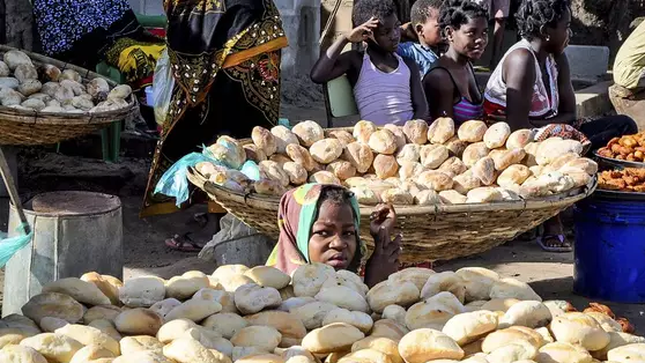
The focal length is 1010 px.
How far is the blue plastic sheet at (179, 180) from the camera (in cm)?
469.1
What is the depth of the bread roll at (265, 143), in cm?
461.7
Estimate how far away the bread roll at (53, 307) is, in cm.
229.5
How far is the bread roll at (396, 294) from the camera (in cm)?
243.2
